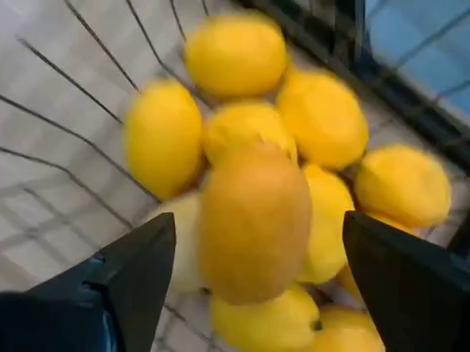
Input: what's the forward distance to the orange fruit at pixel column 254, row 220 from the fingertips along the gripper's pointing direction
Report lengths in inches. Digits only.
Output: 0.5
